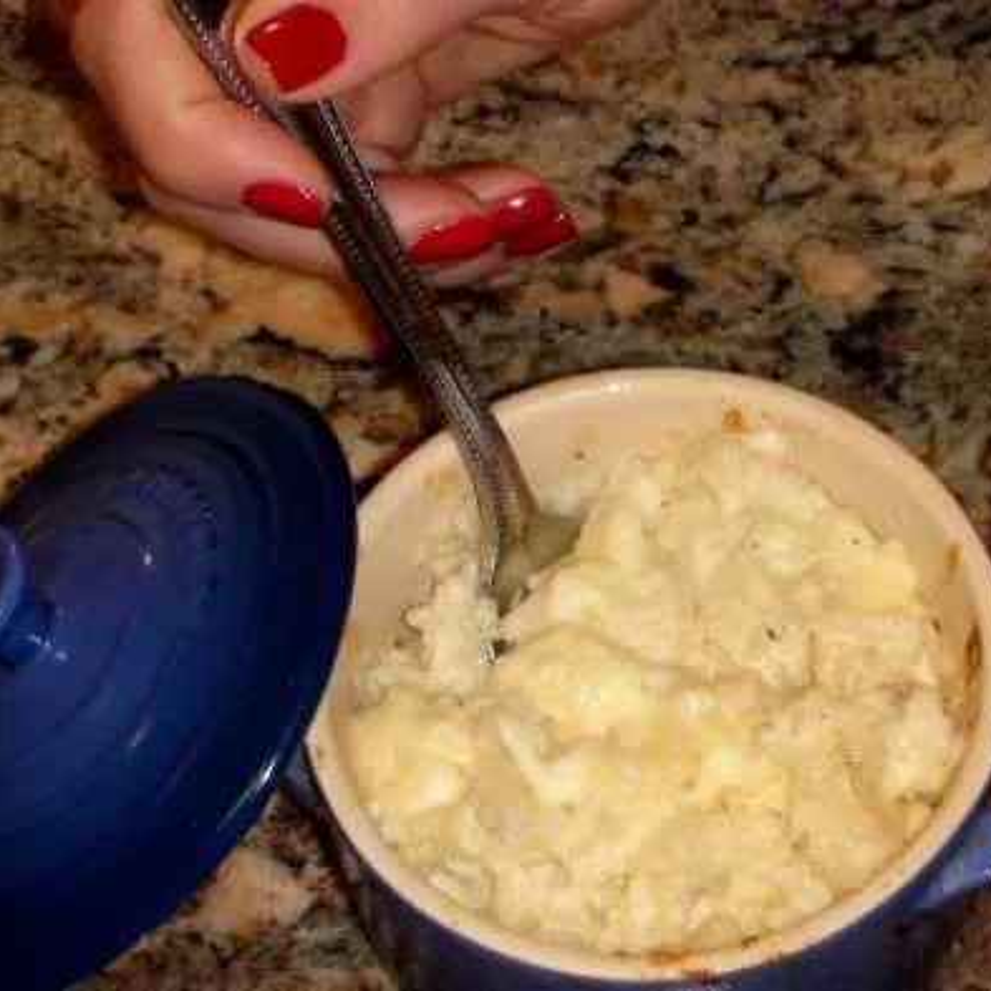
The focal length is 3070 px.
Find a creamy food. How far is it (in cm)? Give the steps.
Position in the image: (669, 714)
Opposite edges: (366, 800), (941, 634)
Apparent size = sqrt((941 - 366)^2 + (800 - 634)^2) = 598 px
Physical size: about 8.8 cm
Distance = focal length * physical size / apparent size = 3070 * 8.8 / 598 = 45.2 cm
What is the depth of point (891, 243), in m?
0.558
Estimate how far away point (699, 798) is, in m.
0.446
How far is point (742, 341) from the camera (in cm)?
54.4
